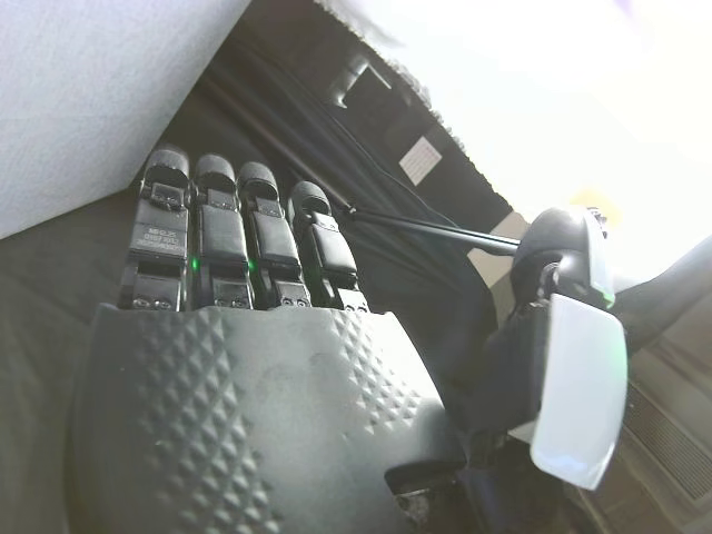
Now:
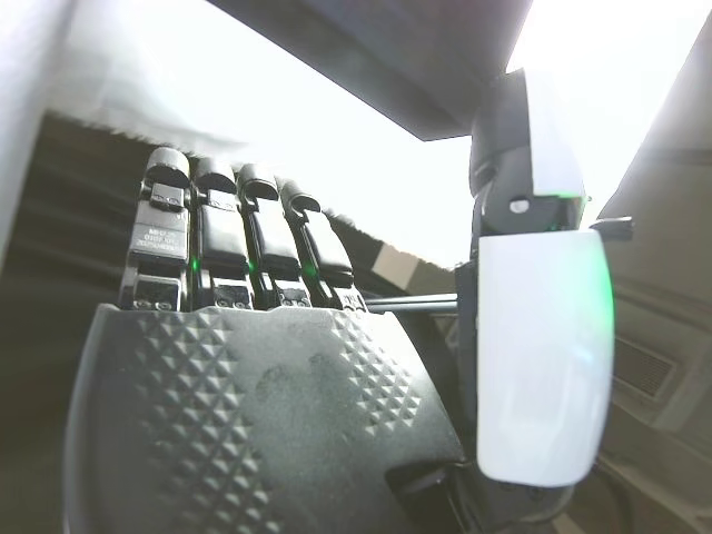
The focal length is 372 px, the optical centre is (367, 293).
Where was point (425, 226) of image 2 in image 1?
[528, 181]
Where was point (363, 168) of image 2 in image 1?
[494, 108]
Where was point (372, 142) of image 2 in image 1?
[510, 88]
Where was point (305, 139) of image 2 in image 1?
[457, 67]
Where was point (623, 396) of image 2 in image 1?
[665, 490]
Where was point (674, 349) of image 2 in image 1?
out of view
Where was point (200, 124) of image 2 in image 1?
[384, 27]
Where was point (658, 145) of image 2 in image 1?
out of view
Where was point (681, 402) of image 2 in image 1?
out of view
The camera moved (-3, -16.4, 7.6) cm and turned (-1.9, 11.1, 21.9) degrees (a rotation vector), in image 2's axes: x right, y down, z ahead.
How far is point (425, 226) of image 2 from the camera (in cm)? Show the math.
Match in image 1: (528, 181)
Lens distortion: small
Corrected for the turn = (528, 181) rotated by (1.9, -11.1, -21.9) degrees = (399, 137)
Disparity in y = 137 − 226 = -89 px
Pixels from centre = 137 − 293 = -156 px
Depth = (focal length × move down − pixels from centre × move ahead) / disparity = (372 × (-16.4) − (-156) × 7.6) / (-89) = (-6100.8 − (-1185.6)) / (-89) = -4915.2 / (-89) = 55.2 cm
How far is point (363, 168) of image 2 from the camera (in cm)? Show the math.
Match in image 1: (494, 108)
Lens distortion: small
Corrected for the turn = (494, 108) rotated by (1.9, -11.1, -21.9) degrees = (343, 77)
Disparity in y = 77 − 168 = -91 px
Pixels from centre = 77 − 293 = -216 px
Depth = (focal length × move down − pixels from centre × move ahead) / disparity = (372 × (-16.4) − (-216) × 7.6) / (-91) = (-6100.8 − (-1641.6)) / (-91) = -4459.2 / (-91) = 49.0 cm
